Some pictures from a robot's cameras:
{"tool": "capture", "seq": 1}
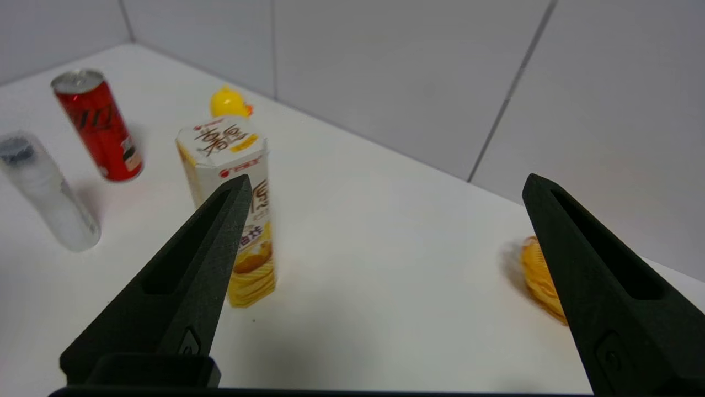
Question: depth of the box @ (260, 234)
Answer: ~337 mm

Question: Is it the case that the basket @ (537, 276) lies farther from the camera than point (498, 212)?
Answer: nope

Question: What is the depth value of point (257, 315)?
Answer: ~408 mm

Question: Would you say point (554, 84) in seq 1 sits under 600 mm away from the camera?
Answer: yep

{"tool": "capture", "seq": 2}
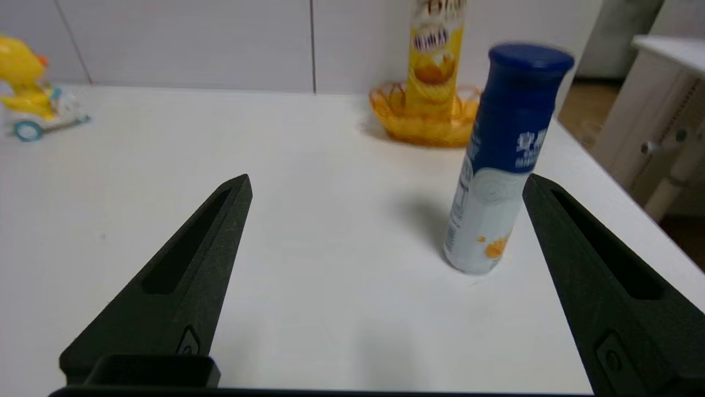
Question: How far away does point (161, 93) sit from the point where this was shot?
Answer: ~618 mm

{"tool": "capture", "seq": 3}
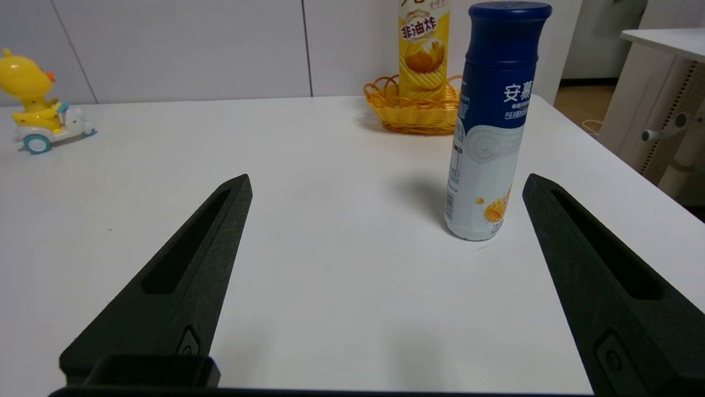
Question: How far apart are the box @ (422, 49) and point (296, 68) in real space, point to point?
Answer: ~268 mm

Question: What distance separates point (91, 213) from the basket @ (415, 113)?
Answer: ~389 mm

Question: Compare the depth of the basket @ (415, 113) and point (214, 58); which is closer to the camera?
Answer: the basket @ (415, 113)

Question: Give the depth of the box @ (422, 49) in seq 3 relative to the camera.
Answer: ~432 mm

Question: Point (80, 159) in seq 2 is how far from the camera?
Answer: ~447 mm

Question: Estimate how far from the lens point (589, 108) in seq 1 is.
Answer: ~448 mm

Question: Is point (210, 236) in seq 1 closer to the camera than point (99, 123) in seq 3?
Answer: yep

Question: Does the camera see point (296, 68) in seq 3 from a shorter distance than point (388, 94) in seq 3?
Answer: nope

